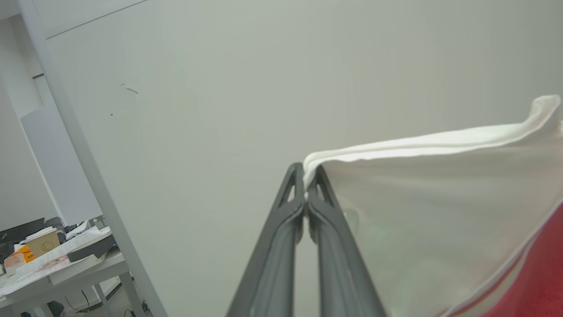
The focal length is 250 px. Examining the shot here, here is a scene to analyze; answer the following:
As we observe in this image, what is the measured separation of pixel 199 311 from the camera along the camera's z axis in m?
0.495

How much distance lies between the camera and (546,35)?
44.2cm

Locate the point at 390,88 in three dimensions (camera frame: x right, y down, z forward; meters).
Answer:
(0.205, -0.132, 0.449)

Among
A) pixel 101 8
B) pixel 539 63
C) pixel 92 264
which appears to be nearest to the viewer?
pixel 101 8

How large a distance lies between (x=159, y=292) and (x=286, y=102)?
0.445 metres

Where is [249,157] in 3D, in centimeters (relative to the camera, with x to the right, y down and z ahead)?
(-5.9, -0.3, 46.1)

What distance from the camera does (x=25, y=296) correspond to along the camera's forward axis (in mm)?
594

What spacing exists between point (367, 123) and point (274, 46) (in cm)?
22.2

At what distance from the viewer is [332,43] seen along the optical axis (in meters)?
0.436

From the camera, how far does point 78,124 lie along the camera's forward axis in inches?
17.15

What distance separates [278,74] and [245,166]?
178 millimetres

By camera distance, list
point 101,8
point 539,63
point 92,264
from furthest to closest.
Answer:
point 92,264 → point 539,63 → point 101,8

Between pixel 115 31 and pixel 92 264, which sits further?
pixel 92 264

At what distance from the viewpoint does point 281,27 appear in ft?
1.409

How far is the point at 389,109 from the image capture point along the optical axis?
0.455 metres

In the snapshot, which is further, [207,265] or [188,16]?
[207,265]

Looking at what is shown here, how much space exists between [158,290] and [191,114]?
0.352m

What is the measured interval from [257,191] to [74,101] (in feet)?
1.183

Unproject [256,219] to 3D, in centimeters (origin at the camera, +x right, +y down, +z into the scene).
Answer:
(-4.8, 11.6, 47.6)

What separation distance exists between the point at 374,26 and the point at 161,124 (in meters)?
0.426

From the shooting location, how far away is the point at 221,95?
1.455 feet

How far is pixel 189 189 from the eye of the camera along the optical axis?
1.531ft
